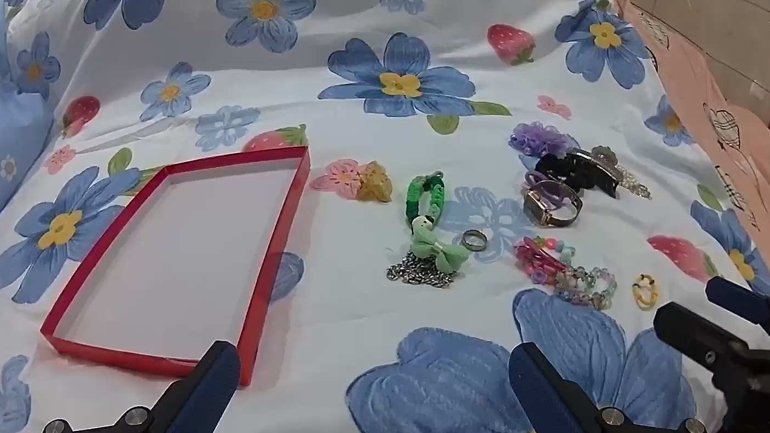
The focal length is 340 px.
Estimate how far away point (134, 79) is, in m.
0.466
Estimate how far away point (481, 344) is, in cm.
18.8
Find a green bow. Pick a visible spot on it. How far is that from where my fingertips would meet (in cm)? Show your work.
Where the fingertips would meet: pixel (373, 338), depth ≈ 13.1 cm
Green bow: pixel (424, 244), depth ≈ 25.4 cm
Forward = object depth − fingertip depth = 25.4 − 13.1 = 12.3 cm
Right of the fingertips ≈ 3.8 cm
Down from the fingertips ≈ -3.9 cm
Distance = √(forward² + right² + down²) = √(12.3² + 3.8² + (-3.9)²) = 13.5 cm
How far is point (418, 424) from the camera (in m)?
0.146
